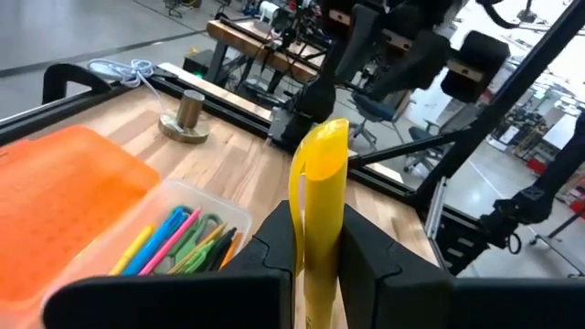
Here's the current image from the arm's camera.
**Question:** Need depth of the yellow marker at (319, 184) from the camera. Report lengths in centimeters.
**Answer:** The yellow marker at (319, 184) has a depth from the camera of 7.9 cm.

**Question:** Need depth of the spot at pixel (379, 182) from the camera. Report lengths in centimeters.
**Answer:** The z-distance from the camera to the spot at pixel (379, 182) is 76.8 cm.

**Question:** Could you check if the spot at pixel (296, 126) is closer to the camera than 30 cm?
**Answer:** nope

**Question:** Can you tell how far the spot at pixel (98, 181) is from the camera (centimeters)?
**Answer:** The range from the camera to the spot at pixel (98, 181) is 38.5 cm.

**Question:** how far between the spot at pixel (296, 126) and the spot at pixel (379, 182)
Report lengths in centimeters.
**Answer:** The real-world distance between the spot at pixel (296, 126) and the spot at pixel (379, 182) is approximately 26.5 cm.

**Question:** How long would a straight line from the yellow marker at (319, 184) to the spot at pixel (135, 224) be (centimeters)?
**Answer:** The Euclidean distance from the yellow marker at (319, 184) to the spot at pixel (135, 224) measures 34.4 cm.

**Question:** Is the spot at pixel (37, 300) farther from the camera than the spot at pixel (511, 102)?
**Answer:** nope

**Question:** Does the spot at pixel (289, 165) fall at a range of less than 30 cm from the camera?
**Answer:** nope

